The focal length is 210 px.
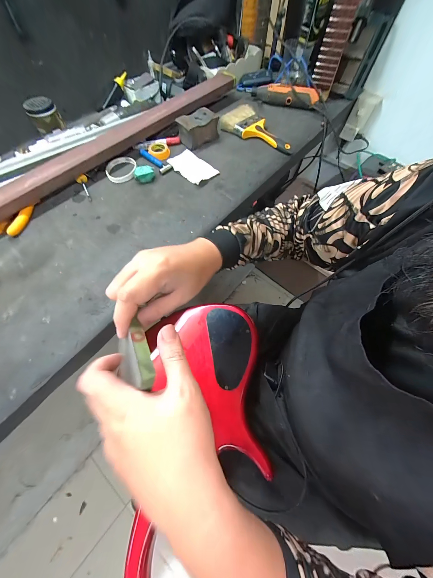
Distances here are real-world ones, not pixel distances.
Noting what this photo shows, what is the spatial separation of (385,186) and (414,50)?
0.835m

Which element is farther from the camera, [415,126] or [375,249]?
[415,126]

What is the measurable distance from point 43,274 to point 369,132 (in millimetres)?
1167

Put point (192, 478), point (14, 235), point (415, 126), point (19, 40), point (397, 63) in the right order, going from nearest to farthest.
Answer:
point (192, 478), point (14, 235), point (19, 40), point (397, 63), point (415, 126)

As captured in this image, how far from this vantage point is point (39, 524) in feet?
2.621

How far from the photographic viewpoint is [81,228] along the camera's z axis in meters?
0.459

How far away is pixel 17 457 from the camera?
86.3cm

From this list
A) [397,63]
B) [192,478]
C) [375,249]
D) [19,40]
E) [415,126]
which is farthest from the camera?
[415,126]

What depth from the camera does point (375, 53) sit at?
0.635 m

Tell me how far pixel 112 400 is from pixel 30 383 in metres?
0.242

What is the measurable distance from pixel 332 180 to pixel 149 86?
2.917 ft

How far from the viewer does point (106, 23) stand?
0.627 meters

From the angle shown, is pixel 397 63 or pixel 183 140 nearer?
pixel 183 140

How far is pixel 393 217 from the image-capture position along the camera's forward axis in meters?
0.226

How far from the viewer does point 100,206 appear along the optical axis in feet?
1.597

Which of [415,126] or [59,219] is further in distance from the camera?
[415,126]

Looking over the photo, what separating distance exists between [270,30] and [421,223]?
922mm

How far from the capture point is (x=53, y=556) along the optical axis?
0.763 meters

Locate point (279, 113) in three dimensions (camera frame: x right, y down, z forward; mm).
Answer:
(206, -571, 668)

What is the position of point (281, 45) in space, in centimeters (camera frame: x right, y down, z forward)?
(22.0, -82.9, 69.9)

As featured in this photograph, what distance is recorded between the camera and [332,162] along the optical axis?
96.4 cm

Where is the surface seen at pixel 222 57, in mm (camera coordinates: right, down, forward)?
(23, -818, 724)

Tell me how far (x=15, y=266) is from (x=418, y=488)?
655 millimetres
